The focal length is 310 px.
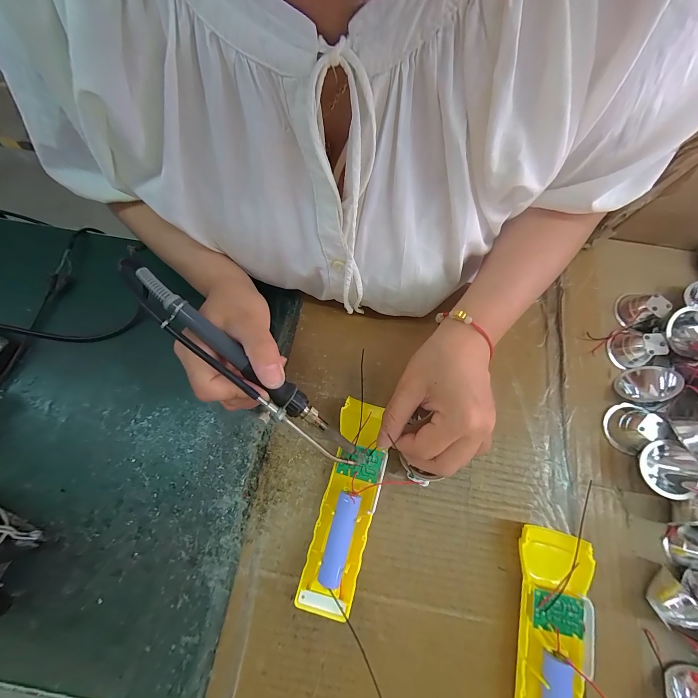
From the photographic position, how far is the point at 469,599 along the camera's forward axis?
0.25 metres

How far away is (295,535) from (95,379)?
0.784 ft

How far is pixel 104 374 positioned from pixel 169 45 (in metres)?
0.27

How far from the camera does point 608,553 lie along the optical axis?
0.25m

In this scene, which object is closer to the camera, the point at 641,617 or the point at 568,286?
the point at 641,617

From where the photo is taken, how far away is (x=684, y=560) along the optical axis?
0.24 metres

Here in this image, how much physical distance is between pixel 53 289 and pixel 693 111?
0.53m

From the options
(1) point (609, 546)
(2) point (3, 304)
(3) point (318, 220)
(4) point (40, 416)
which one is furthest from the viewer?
(2) point (3, 304)

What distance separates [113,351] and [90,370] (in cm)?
2.6

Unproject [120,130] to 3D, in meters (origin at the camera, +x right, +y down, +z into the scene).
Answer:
(-0.127, -0.121, 0.172)

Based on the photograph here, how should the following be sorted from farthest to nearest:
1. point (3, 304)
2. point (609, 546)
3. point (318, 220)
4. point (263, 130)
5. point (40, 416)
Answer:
point (3, 304) → point (40, 416) → point (609, 546) → point (318, 220) → point (263, 130)

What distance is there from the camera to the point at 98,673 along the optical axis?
223 millimetres

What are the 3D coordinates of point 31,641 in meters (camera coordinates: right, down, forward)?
(-0.231, 0.213, 0.226)

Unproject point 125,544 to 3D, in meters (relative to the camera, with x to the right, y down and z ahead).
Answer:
(-0.181, 0.159, 0.252)

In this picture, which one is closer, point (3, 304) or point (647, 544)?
point (647, 544)

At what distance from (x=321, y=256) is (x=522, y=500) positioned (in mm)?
268

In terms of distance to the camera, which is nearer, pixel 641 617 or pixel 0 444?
pixel 641 617

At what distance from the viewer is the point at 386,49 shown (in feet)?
0.49

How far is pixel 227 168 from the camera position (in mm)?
201

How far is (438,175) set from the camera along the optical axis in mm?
191

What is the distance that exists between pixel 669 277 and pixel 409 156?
0.31m

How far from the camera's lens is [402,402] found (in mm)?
235

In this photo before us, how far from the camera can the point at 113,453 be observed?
276 millimetres
